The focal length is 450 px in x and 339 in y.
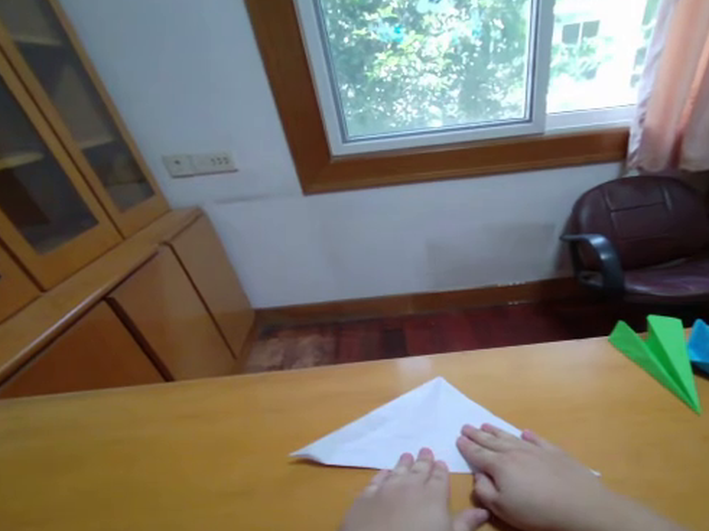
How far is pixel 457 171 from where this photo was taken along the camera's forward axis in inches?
67.09

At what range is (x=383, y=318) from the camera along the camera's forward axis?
1979 mm

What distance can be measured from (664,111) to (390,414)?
1665 millimetres

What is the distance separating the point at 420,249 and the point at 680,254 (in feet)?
3.179

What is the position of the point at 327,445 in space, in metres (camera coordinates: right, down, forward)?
(-0.028, 0.242, 0.426)

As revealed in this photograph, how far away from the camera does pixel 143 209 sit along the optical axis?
1.594m

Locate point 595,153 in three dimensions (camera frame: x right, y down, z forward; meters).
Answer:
(0.867, -0.523, 1.666)

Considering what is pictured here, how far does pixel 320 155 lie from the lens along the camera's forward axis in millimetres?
1664

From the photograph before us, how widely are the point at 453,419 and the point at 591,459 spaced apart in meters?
0.141

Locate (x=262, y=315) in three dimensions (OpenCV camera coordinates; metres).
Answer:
(-0.411, 0.308, 2.052)

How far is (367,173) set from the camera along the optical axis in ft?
5.531

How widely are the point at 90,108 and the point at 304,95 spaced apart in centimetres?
64.5

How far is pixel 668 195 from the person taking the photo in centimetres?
160.4

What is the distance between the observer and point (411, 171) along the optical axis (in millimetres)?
1676

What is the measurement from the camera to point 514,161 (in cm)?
167.4

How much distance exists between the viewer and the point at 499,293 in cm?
199.5

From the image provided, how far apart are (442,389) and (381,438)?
0.107m
